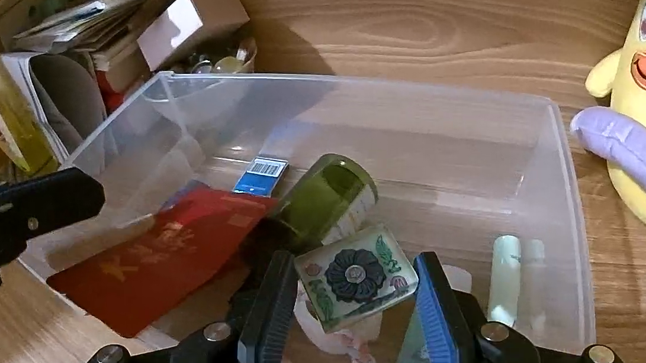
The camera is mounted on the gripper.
If a plate must go to the right of both the red envelope seen at x=136, y=281 and the dark flower seen at x=356, y=275 in the image, which one must it go beside, the red envelope seen at x=136, y=281 or the dark flower seen at x=356, y=275? -> The dark flower
To find the red envelope seen at x=136, y=281 in a copy of this photo flipped top-to-bottom, should you look on the left or right? -> Left
